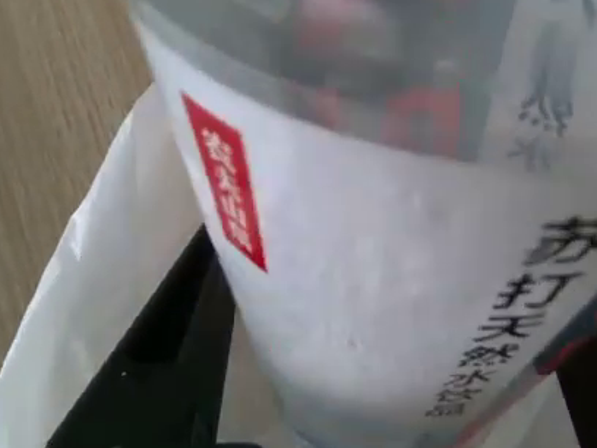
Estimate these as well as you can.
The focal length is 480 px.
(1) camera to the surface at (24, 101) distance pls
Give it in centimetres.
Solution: 24.4
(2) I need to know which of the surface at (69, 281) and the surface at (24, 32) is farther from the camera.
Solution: surface at (24, 32)
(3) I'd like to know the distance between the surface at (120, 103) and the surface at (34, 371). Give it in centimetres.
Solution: 13.3
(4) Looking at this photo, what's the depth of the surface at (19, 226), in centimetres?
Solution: 21.9
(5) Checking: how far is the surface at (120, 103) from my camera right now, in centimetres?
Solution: 23.7
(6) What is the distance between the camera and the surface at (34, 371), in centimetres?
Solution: 15.5
